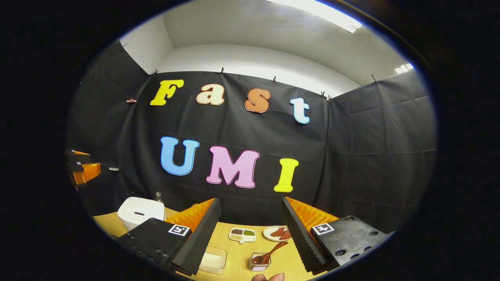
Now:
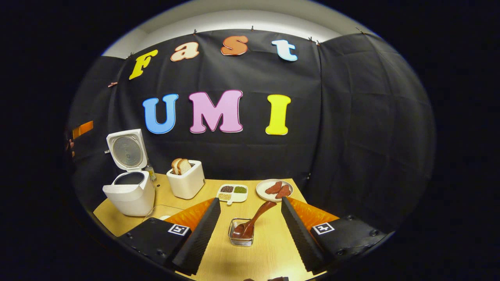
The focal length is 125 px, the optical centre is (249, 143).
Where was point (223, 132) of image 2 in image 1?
[237, 187]
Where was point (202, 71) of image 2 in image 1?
[225, 123]
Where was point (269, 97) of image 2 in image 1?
[281, 160]
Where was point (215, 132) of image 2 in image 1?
[230, 185]
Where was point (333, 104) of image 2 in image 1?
[333, 164]
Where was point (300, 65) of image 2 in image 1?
[310, 127]
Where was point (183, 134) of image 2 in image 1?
[198, 181]
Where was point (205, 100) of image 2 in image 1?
[225, 155]
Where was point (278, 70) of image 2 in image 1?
[292, 134]
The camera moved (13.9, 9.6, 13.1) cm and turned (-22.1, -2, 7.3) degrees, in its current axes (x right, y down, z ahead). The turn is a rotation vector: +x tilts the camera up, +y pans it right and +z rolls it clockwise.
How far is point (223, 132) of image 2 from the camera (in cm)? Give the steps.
Match in image 1: (237, 187)
Lens distortion: too large to triangulate
Depth by eye ≈ 81.4 cm
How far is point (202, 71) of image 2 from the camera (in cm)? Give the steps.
Match in image 1: (225, 123)
Lens distortion: too large to triangulate
Depth by eye ≈ 69.5 cm
